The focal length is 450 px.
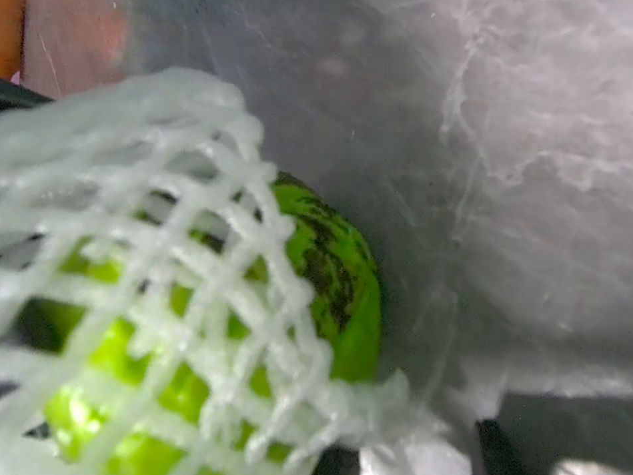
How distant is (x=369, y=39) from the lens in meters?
0.122

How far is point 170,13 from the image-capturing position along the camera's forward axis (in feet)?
0.754

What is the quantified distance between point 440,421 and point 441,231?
0.139 feet

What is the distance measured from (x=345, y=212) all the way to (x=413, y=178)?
0.089ft

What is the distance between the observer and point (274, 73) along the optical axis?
0.523 feet

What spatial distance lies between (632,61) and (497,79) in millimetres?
27

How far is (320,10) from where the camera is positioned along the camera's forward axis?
138 millimetres

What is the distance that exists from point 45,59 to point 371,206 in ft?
1.435

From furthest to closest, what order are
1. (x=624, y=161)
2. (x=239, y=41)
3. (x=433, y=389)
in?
(x=239, y=41) > (x=433, y=389) > (x=624, y=161)

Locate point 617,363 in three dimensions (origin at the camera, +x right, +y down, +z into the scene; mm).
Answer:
(55, 22, 75)

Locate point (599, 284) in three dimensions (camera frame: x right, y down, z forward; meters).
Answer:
(0.053, 0.008, 0.077)

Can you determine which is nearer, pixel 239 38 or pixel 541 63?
pixel 541 63

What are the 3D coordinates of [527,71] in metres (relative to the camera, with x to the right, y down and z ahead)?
(0.044, -0.033, 0.085)

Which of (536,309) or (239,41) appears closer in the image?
(536,309)

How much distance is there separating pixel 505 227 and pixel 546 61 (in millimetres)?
33

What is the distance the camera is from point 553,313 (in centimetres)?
8.4

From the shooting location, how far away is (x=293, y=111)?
0.496 ft

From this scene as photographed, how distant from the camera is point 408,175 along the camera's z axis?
112mm

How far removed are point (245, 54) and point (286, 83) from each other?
0.102 feet

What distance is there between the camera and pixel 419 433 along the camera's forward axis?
0.371 ft

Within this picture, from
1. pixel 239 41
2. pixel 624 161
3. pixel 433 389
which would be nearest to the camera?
pixel 624 161

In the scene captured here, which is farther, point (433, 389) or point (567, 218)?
point (433, 389)

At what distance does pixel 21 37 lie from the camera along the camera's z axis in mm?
523
